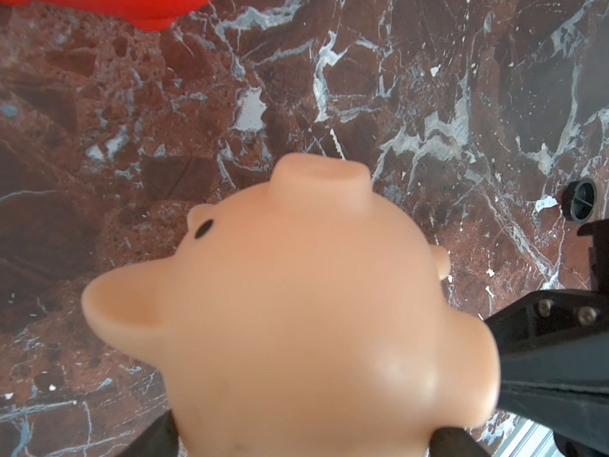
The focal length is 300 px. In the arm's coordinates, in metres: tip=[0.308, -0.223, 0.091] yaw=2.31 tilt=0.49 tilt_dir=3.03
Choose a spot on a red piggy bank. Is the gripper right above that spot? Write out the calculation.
Red piggy bank: at (150, 11)
Going straight down, the gripper lands at: (302, 429)
Error right in the image ≈ -0.038 m
Error up in the image ≈ 0.125 m
Image right, in the arm's axes = (cos(yaw), sin(yaw)) = (cos(2.31), sin(2.31)) = (-0.674, 0.739)
Image up, in the arm's axes = (-sin(yaw), cos(yaw)) = (-0.739, -0.674)
Move = error right · image right + error up · image up = -0.038 · (-0.674, 0.739) + 0.125 · (-0.739, -0.674) = (-0.067, -0.112) m
New position = tip + move = (0.308, -0.223) + (-0.067, -0.112) = (0.241, -0.335) m
Length of the move = √((-0.067)² + (-0.112)²) = 0.131 m
Lined up (within 0.02 m)? 0.131 ≥ 0.02, so no
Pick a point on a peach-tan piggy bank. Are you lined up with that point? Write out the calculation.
Peach-tan piggy bank: at (299, 330)
Going straight down, the gripper lands at: (302, 429)
Error right in the image ≈ -0.007 m
Error up in the image ≈ 0.038 m
Image right, in the arm's axes = (cos(yaw), sin(yaw)) = (cos(2.31), sin(2.31)) = (-0.674, 0.739)
Image up, in the arm's axes = (-sin(yaw), cos(yaw)) = (-0.739, -0.674)
Move = error right · image right + error up · image up = -0.007 · (-0.674, 0.739) + 0.038 · (-0.739, -0.674) = (-0.023, -0.031) m
New position = tip + move = (0.308, -0.223) + (-0.023, -0.031) = (0.285, -0.254) m
Length of the move = √((-0.023)² + (-0.031)²) = 0.039 m
Lined up (within 0.02 m)? 0.039 ≥ 0.02, so no
